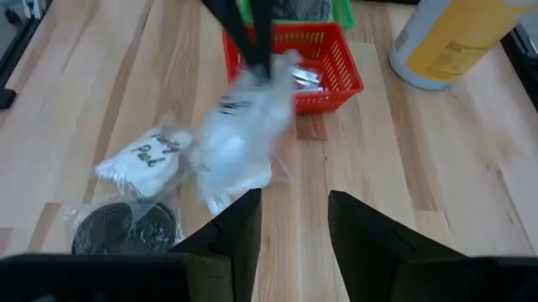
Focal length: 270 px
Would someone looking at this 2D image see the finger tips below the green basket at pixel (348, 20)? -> Yes.
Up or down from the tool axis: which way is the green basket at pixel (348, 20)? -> up
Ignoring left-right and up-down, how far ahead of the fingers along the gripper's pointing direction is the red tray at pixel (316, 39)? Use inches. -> 11.9
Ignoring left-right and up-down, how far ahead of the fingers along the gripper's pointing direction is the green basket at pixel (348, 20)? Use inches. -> 12.4
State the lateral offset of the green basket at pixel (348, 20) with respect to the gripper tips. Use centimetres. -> 9.7 right
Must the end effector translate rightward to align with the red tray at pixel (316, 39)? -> Yes.
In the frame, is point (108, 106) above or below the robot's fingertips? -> Above.
